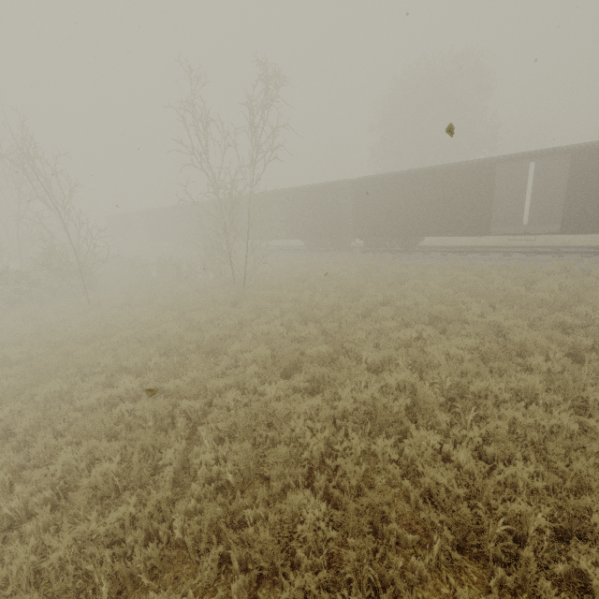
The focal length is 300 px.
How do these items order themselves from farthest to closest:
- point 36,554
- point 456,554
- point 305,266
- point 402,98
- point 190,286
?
point 402,98
point 305,266
point 190,286
point 36,554
point 456,554

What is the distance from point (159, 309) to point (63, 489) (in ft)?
28.7

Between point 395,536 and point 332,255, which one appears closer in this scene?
point 395,536

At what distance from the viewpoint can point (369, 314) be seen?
11.3m

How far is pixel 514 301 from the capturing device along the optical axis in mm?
10227

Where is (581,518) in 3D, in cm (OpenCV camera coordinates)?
(337, 262, 358)

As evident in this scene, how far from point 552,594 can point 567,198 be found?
52.3ft

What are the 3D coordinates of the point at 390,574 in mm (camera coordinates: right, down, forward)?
(1038, 3126, 3408)

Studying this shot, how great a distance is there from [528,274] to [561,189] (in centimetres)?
723

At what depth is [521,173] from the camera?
1675cm

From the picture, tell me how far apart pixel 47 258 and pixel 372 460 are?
68.5ft

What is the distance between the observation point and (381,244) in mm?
19984

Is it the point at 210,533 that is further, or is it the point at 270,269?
the point at 270,269

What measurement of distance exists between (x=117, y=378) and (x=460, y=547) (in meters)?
8.36

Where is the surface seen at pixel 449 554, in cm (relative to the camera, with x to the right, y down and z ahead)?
(188, 319, 375)

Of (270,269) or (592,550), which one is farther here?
(270,269)

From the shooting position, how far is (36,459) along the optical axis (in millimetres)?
5523

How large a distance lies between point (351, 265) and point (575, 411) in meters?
13.3

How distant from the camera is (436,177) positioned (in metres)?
16.4

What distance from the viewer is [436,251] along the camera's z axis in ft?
60.1

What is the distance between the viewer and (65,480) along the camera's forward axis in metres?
5.45

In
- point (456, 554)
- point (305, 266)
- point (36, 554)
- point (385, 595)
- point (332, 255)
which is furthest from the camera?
point (332, 255)

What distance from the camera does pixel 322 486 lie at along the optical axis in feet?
15.2
